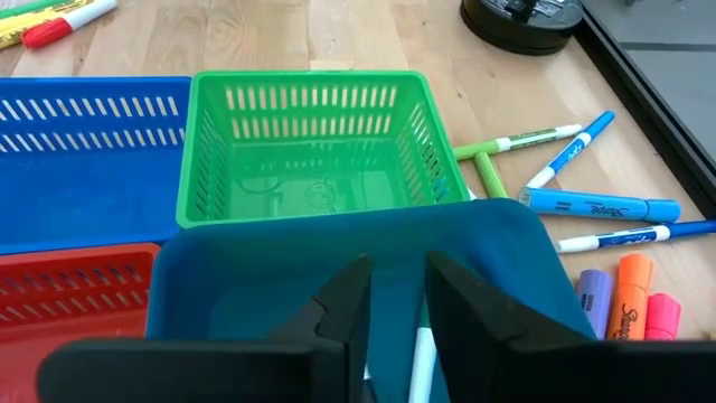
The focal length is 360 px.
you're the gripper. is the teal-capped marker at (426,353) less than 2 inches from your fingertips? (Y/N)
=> N
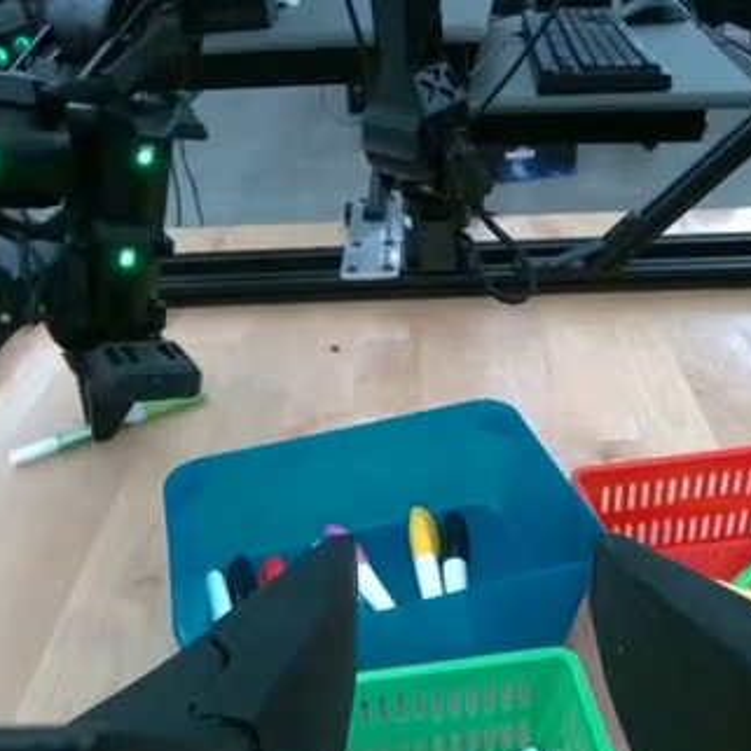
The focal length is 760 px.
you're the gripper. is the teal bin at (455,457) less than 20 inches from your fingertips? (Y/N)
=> Y
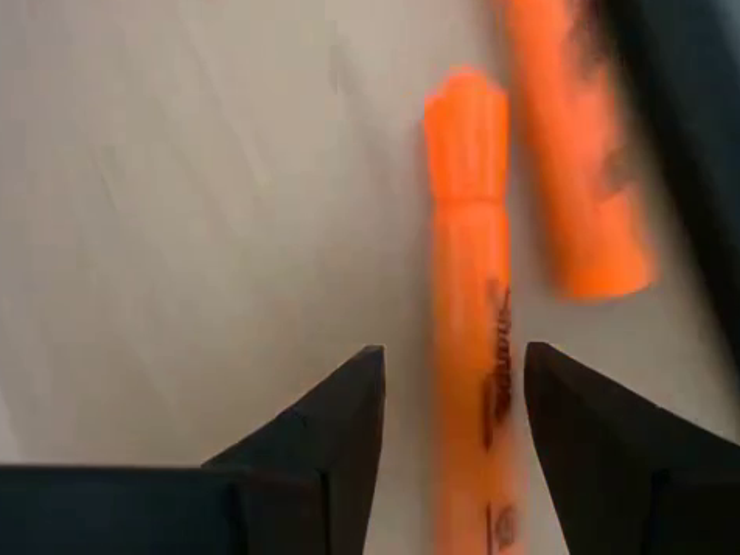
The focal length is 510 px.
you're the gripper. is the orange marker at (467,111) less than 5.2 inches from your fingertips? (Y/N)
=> Y
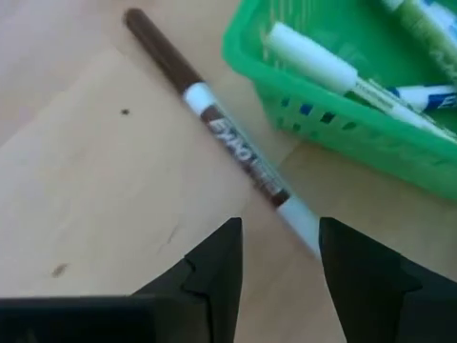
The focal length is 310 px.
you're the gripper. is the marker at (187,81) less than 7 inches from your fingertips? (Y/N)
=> Y
